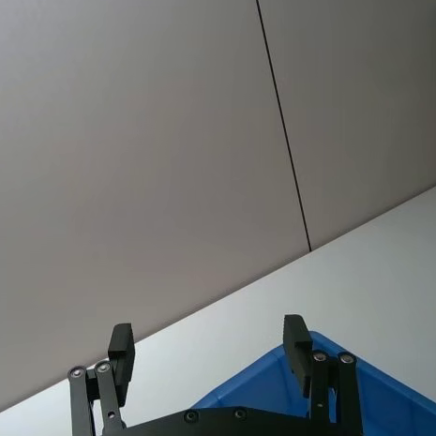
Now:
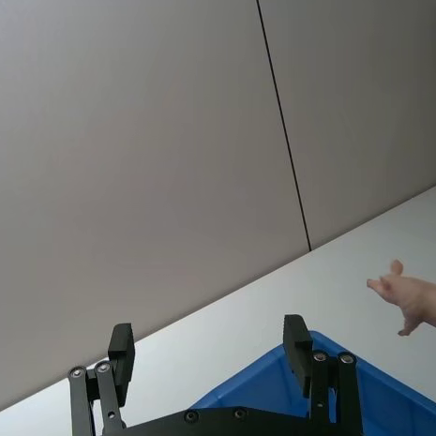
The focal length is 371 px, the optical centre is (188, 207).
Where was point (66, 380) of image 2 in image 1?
[66, 380]
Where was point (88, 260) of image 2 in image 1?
[89, 260]
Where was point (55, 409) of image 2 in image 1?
[56, 409]
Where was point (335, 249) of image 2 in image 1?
[335, 250]
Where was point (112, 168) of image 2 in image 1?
[112, 168]
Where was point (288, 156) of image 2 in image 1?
[288, 156]
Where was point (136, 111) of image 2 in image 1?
[136, 111]
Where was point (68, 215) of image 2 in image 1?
[69, 215]
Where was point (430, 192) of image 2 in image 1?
[431, 192]
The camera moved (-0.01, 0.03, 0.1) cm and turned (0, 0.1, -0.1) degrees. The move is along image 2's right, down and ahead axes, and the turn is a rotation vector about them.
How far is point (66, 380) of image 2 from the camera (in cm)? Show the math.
Same point in image 1: (66, 380)
Lens distortion: small
Corrected for the turn = (66, 380) rotated by (0, -0.1, 0.1) degrees = (65, 380)
Parallax in x = 65 - 66 = -1 px, too small to triangulate
Estimated depth ≈ 54.2 cm
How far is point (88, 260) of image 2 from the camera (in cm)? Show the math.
Same point in image 1: (89, 260)
Lens distortion: small
Corrected for the turn = (89, 260) rotated by (0, -0.1, 0.1) degrees = (88, 260)
Parallax in x = 88 - 88 = 0 px, too small to triangulate
Estimated depth ≈ 54.3 cm
